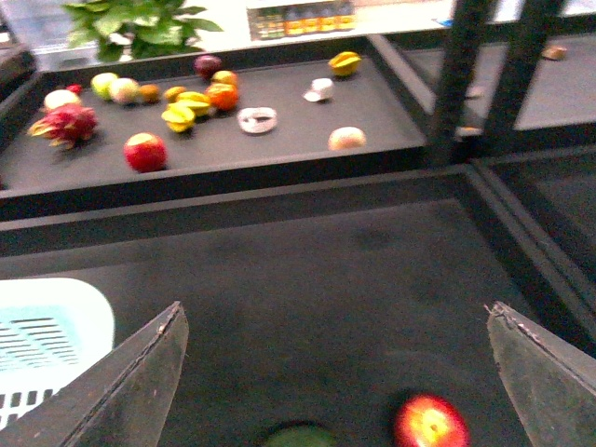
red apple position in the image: x=429, y=424
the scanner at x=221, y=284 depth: not in the image
